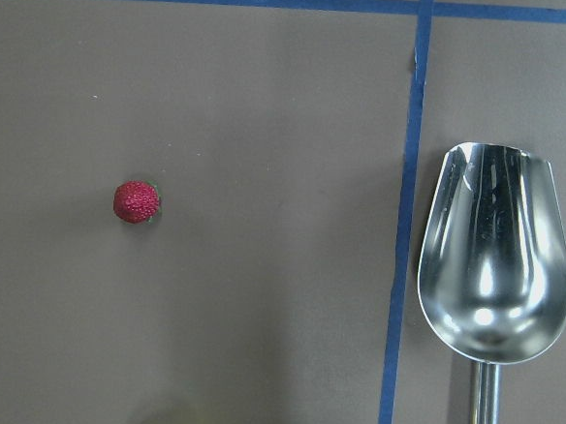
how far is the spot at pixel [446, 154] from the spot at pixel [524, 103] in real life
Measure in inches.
2.7 inches
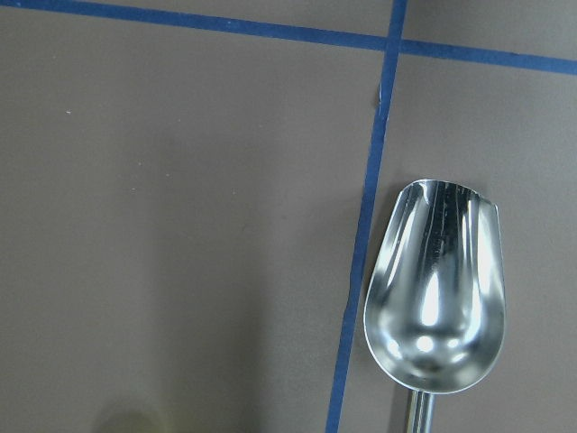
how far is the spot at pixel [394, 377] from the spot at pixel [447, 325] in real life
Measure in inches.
2.2 inches
